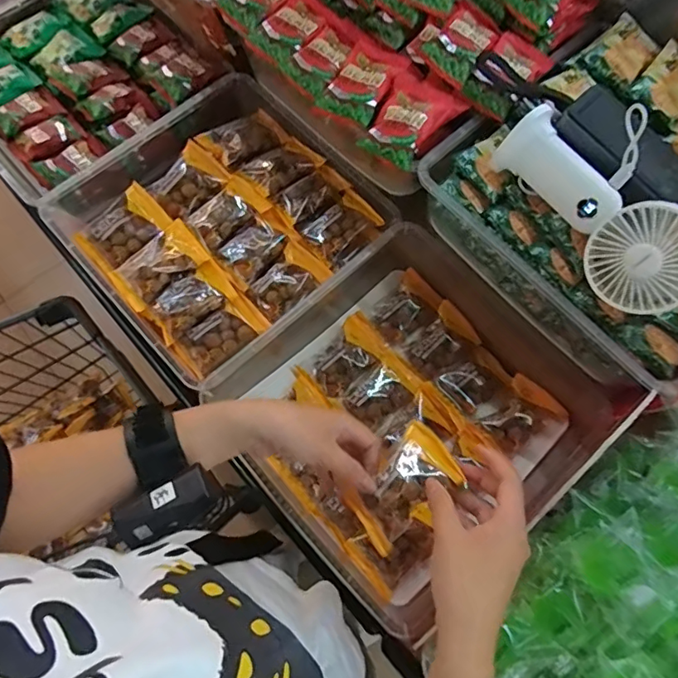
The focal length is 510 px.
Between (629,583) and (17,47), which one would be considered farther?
(17,47)

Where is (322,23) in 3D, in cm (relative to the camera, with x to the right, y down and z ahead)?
(-1.7, -32.3, 52.2)

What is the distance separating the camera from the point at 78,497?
0.36 meters

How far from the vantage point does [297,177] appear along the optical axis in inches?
23.69

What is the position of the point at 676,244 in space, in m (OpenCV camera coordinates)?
(0.259, -0.072, 0.390)

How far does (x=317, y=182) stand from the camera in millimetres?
600

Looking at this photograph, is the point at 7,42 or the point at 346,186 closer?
the point at 346,186

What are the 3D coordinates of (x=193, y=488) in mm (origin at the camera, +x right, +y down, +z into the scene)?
(-101, 104, 354)

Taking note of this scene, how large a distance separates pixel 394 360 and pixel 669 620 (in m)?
0.33

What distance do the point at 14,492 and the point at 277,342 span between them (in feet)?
1.03

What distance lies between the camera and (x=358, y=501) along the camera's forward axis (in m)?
0.42

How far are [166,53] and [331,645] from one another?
0.70 meters

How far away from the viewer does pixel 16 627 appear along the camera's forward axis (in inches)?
7.55

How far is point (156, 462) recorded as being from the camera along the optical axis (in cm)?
36.8

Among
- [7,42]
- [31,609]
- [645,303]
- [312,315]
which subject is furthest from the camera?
[7,42]

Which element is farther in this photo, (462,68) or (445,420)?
(445,420)

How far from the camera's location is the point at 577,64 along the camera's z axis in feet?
1.68

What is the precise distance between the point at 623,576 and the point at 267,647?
9.95 inches

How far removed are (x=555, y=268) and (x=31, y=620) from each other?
446 mm

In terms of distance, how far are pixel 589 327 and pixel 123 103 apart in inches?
23.73

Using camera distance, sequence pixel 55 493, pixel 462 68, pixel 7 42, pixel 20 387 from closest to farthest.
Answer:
pixel 55 493, pixel 462 68, pixel 7 42, pixel 20 387

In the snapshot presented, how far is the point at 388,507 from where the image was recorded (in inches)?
16.07

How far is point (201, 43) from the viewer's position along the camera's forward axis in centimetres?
65.8
